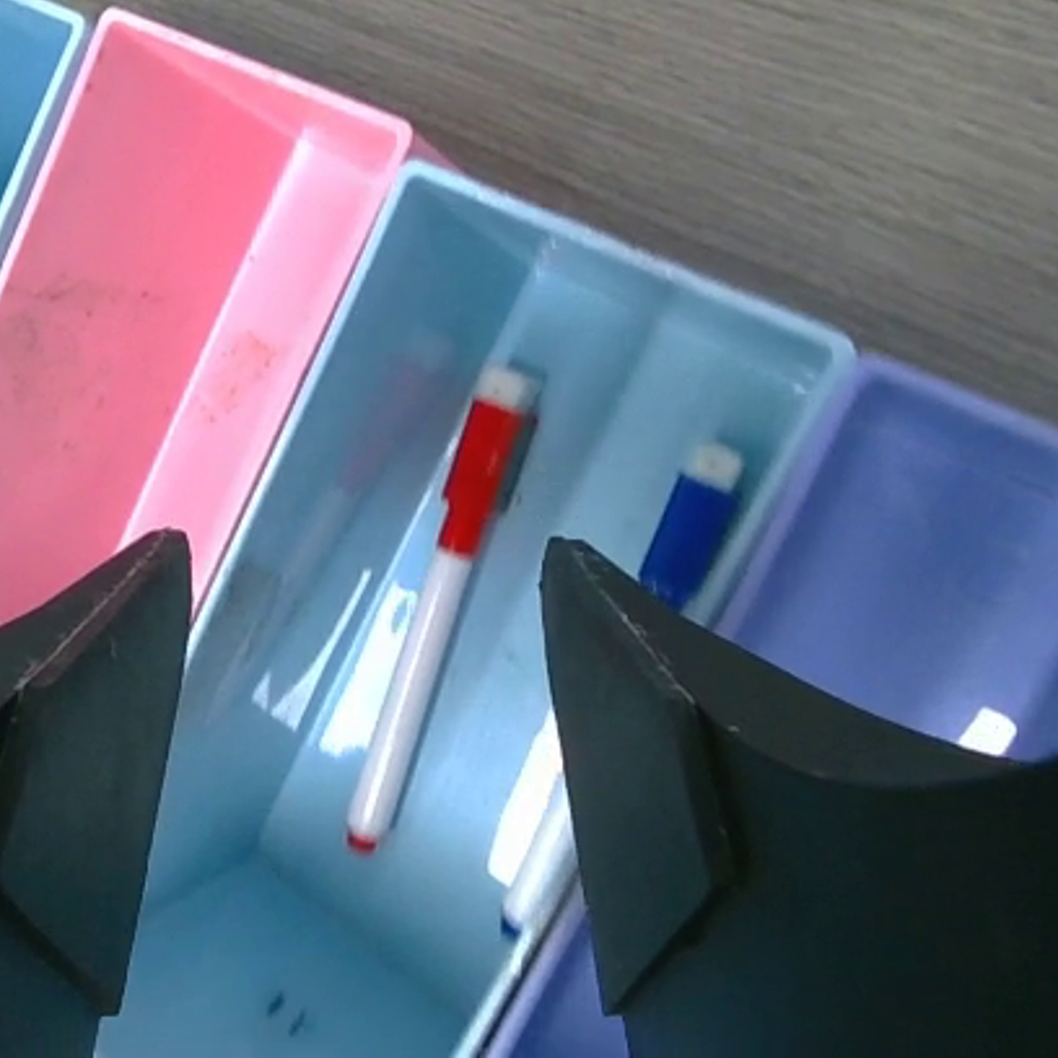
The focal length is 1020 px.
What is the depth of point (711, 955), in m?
0.07
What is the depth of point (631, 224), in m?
0.22
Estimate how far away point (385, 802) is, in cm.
22.5
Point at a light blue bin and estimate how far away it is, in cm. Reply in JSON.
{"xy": [623, 346], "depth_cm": 21.4}
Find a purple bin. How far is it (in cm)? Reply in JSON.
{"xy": [947, 566], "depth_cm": 18.7}
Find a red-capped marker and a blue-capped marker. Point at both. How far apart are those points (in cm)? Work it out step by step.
Red-capped marker: at (442, 618), depth ≈ 22.2 cm
Blue-capped marker: at (688, 517), depth ≈ 19.6 cm
Gap in the image plane ≈ 5.2 cm
Depth gap = 22.2 − 19.6 = 2.6 cm
Distance = √(gap in the image plane² + depth gap²) = √(5.2² + 2.6²) = 5.8 cm
